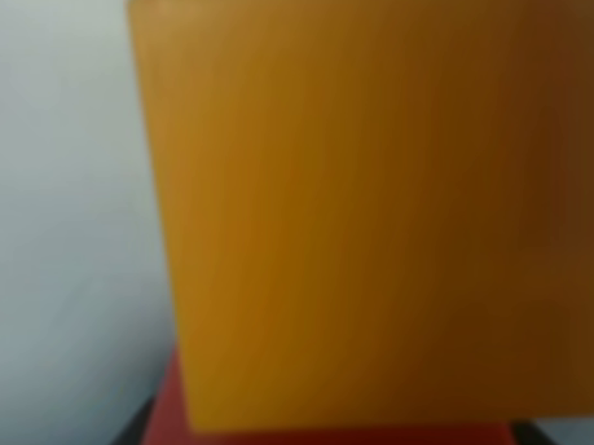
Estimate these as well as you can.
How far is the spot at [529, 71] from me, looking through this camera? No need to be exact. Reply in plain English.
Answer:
From where the picture was taken, the spot at [529, 71] is about 8 cm away.
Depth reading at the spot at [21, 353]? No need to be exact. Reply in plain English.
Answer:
The spot at [21, 353] is at a depth of 15 cm.
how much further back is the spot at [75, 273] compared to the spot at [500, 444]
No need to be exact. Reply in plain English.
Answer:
The range offset of the spot at [75, 273] beyond the spot at [500, 444] is 4 cm.
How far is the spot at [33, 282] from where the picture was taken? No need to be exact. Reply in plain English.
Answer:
The spot at [33, 282] appears at a camera distance of 15 cm.
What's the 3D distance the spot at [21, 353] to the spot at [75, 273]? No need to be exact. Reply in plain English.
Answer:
From the spot at [21, 353] to the spot at [75, 273] it is 2 cm.
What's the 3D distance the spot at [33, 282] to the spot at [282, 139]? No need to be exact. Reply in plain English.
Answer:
The segment joining the spot at [33, 282] and the spot at [282, 139] has a length of 8 cm.
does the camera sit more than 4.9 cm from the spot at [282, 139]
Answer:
yes
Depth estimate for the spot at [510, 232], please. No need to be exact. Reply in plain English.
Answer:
The scene depth at the spot at [510, 232] is 9 cm.
